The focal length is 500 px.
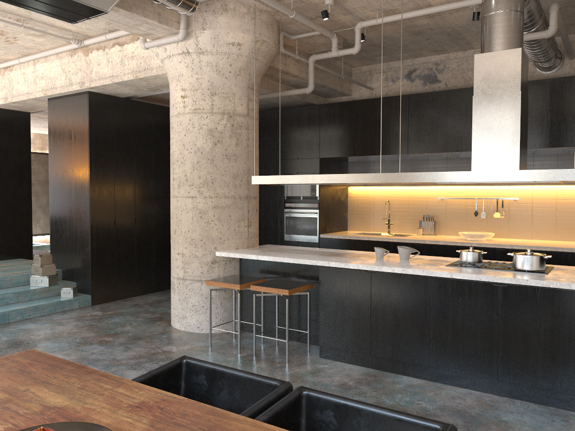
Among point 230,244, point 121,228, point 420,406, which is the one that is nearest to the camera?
point 420,406

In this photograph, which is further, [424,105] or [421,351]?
[424,105]

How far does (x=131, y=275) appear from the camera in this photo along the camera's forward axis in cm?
761

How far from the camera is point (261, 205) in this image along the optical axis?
8.58 meters

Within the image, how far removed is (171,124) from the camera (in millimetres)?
5888

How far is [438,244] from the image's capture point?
6.93m

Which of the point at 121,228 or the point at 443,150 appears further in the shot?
the point at 121,228

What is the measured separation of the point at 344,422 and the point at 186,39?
454 centimetres

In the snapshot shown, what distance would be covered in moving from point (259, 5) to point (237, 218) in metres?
2.37

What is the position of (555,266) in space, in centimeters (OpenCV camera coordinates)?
(241, 46, 449)

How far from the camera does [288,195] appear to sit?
326 inches

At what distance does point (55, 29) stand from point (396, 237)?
214 inches

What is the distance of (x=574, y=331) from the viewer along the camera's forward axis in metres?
3.63

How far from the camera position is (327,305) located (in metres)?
4.77

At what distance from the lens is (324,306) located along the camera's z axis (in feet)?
15.7

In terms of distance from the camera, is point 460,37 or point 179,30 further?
point 460,37

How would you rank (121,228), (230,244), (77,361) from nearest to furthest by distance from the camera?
(77,361)
(230,244)
(121,228)

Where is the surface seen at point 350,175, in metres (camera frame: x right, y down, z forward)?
(0.61, -0.38, 4.83)

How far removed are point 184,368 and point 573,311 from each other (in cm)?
282

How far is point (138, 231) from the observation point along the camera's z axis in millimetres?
7715

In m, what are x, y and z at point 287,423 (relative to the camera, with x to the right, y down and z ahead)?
(0.00, 0.87, 2.09)

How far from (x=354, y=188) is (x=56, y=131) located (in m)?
4.84

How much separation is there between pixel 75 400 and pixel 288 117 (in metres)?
6.72
